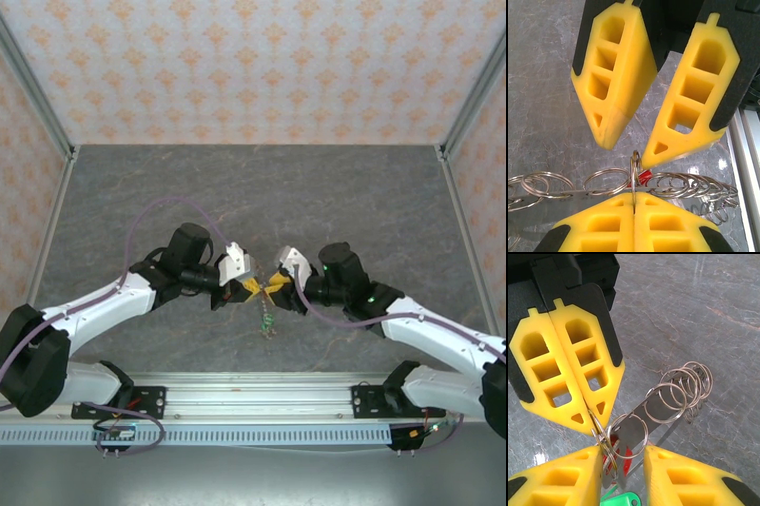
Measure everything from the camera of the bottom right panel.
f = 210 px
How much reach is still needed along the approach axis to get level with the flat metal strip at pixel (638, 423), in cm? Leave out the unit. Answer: 3.2
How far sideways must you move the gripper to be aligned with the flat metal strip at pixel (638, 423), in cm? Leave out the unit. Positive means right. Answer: 0.9
